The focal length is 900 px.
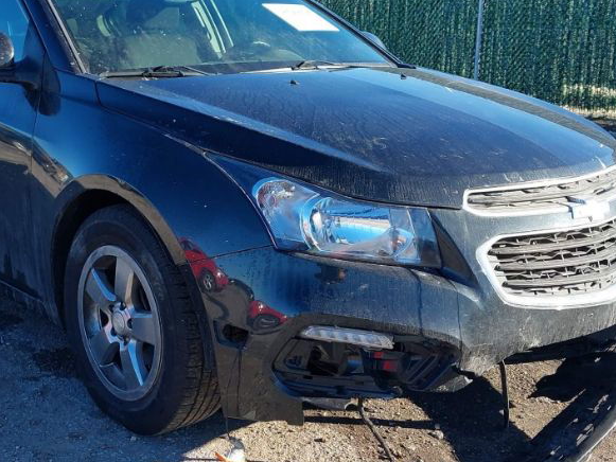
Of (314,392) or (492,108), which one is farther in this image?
(492,108)

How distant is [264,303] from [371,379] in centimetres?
38

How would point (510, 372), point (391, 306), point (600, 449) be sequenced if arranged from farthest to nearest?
point (510, 372) > point (600, 449) > point (391, 306)

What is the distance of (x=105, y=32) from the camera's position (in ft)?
11.5

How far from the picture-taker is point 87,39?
3432 mm

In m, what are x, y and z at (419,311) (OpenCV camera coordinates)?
(0.30, 0.22, 2.51)

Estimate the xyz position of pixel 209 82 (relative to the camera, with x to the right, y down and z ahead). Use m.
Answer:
(-0.36, -0.55, 3.28)

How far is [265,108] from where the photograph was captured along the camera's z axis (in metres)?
2.98

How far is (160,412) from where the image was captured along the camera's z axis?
289 cm

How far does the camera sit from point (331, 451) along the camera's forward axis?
10.0 feet

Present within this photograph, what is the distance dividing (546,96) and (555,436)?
28.7 ft

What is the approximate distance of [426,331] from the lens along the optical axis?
2.51m

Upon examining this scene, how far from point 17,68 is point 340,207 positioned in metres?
1.57

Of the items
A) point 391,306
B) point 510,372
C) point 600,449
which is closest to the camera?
point 391,306

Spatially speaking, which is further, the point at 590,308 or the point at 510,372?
the point at 510,372

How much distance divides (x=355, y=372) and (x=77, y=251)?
1.13 meters

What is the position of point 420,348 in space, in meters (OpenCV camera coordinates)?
(0.31, 0.33, 2.56)

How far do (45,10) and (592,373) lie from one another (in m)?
2.45

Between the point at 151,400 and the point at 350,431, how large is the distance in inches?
28.8

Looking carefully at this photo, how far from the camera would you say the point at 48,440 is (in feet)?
9.96

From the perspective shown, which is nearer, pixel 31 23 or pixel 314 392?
pixel 314 392

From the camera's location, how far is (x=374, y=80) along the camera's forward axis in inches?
143

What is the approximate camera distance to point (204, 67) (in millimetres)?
3527
